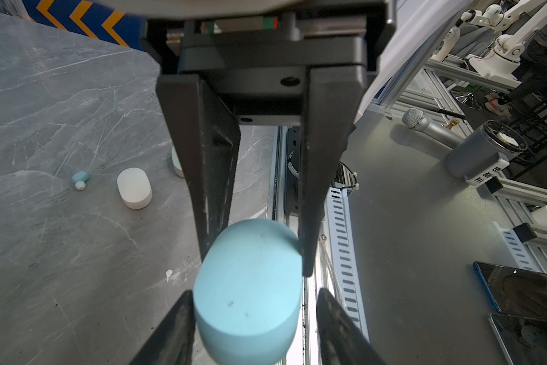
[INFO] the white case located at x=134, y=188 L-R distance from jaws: left 6.7 inches
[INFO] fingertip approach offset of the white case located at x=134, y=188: 8.9 inches
